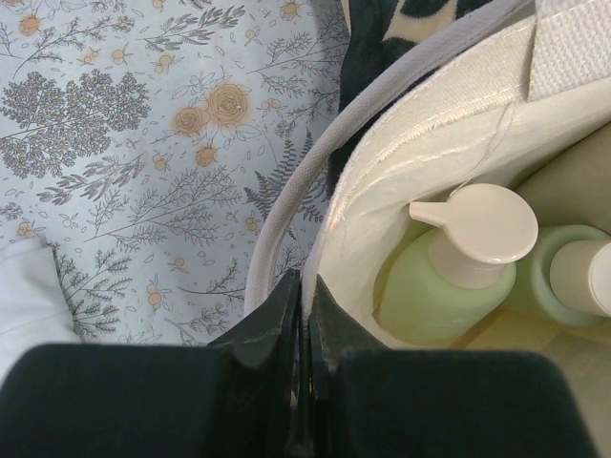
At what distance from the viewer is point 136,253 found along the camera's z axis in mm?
357

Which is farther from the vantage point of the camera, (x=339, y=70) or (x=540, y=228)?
(x=339, y=70)

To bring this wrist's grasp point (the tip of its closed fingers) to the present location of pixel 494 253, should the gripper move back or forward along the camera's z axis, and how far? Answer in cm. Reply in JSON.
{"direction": "forward", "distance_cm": 3.5}

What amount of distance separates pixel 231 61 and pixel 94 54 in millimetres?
136

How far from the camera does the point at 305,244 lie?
1.194ft

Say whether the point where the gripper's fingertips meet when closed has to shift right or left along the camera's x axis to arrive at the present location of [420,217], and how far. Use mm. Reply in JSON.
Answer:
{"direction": "right", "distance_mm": 64}

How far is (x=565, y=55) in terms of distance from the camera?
0.115 metres

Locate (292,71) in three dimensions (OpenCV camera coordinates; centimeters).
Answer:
(-1.6, -16.5, 37.2)

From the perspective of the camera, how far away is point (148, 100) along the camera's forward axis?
36.6 centimetres

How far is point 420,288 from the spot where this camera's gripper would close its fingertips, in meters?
0.119

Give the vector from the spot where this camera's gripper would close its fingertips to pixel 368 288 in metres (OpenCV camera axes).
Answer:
(0.049, 0.022, 0.129)

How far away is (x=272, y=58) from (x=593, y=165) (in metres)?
0.291

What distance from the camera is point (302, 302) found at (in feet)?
0.391

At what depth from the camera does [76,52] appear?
0.366 meters

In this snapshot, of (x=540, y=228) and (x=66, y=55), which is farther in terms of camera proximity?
(x=66, y=55)

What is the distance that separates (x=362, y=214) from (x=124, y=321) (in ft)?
0.932

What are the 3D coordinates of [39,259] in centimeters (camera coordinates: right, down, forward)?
(-24.4, 2.2, 33.3)

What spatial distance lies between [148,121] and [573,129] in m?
0.348

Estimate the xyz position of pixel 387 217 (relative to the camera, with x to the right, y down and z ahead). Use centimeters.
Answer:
(4.2, -1.0, 19.8)

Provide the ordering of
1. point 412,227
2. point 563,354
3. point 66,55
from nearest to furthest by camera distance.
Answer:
point 412,227
point 563,354
point 66,55

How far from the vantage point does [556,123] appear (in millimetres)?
155

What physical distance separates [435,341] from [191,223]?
0.243 m

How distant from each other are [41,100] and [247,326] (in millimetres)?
401

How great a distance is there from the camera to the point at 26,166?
0.358m

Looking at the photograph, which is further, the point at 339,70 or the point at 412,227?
the point at 339,70

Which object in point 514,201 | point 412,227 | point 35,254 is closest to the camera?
point 514,201

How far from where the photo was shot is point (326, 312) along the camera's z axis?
0.099 m
